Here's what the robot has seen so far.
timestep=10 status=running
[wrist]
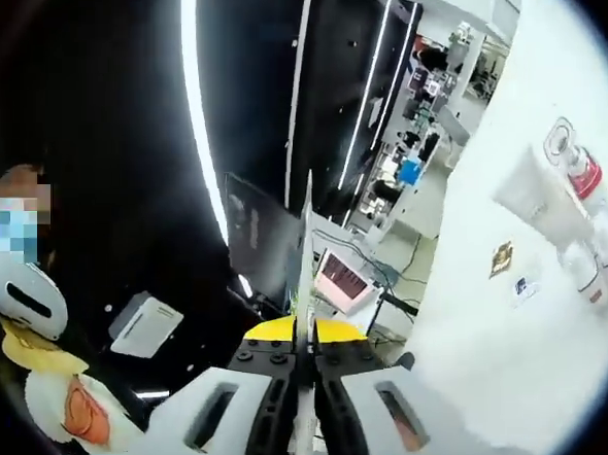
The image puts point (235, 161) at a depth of 8 feet.
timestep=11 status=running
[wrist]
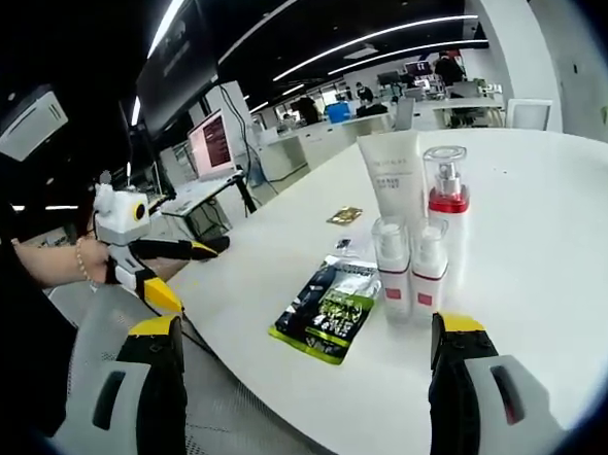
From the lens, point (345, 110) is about 8 feet away.
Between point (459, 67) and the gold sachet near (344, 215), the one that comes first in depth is the gold sachet near (344, 215).
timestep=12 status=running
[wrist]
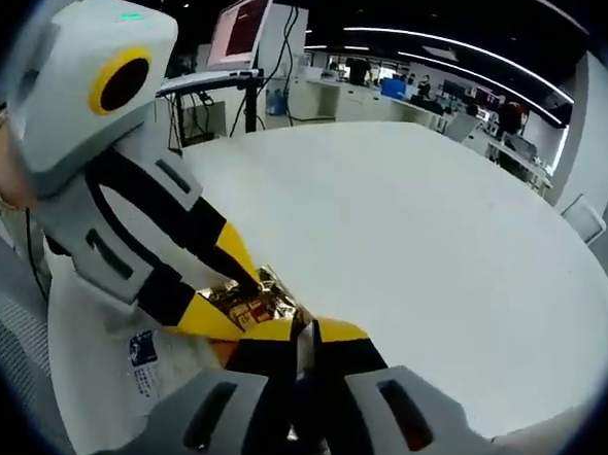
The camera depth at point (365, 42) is 12 feet.
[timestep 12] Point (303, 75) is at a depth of 9 feet.
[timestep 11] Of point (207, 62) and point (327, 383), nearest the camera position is point (327, 383).
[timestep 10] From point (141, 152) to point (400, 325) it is 10 feet.
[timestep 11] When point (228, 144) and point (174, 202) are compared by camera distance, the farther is point (174, 202).
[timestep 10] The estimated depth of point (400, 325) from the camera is 6 feet.
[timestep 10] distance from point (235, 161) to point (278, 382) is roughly 9 feet
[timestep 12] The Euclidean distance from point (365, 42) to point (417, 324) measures 20 feet.
